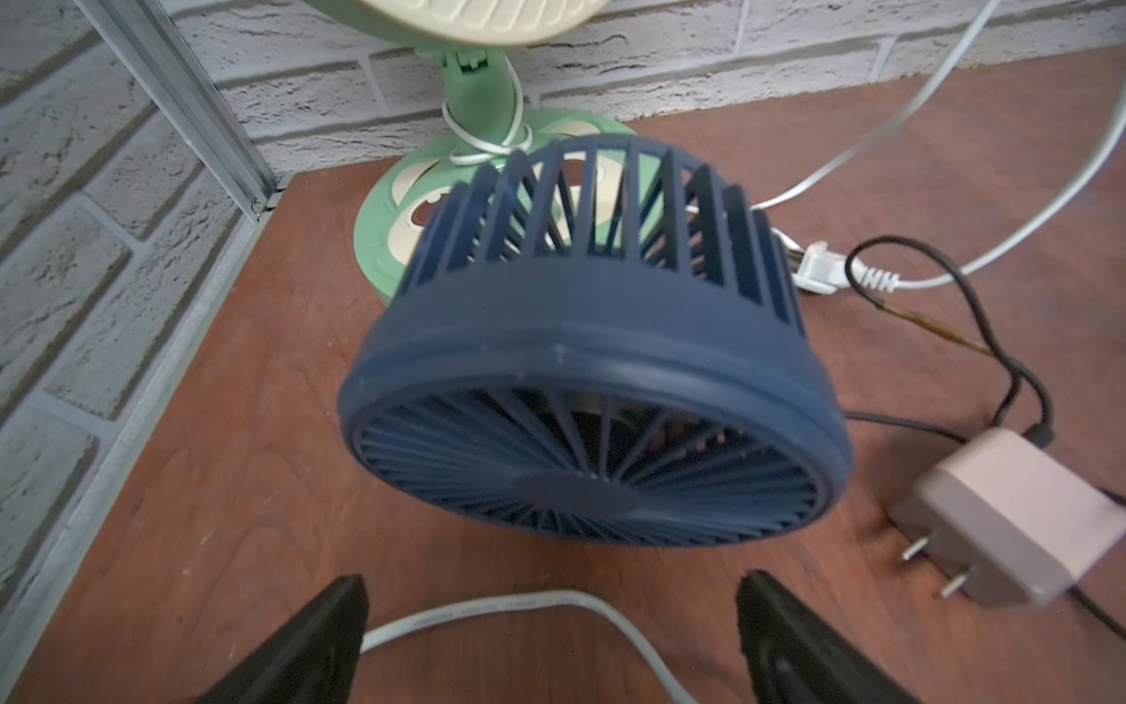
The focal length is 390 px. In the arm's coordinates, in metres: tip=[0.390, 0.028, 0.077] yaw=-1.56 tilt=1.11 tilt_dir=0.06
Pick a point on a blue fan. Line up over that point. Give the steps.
Blue fan: pixel (557, 350)
Where the gripper would land: (575, 607)
Offset right in the image ≈ 0.005 m, after correcting for the viewing angle (in raw pixels, the point is left of the landing spot)
Offset up in the image ≈ 0.020 m
Image right, in the arm's axes = (cos(yaw), sin(yaw)) = (cos(-1.56), sin(-1.56)) = (0.011, -1.000)
Image up, in the arm's axes = (-sin(yaw), cos(yaw)) = (1.000, 0.011)
Move = offset right × image right + offset up × image up = 0.005 × (0.011, -1.000) + 0.020 × (1.000, 0.011) = (0.020, -0.005) m
Target = tip + move = (0.390, 0.028) + (0.020, -0.005) = (0.410, 0.023) m
Distance to move = √(0.020² + (-0.005)²) = 0.021 m
Lined up to begin with (within 0.02 m)? 0.021 ≥ 0.02, so no
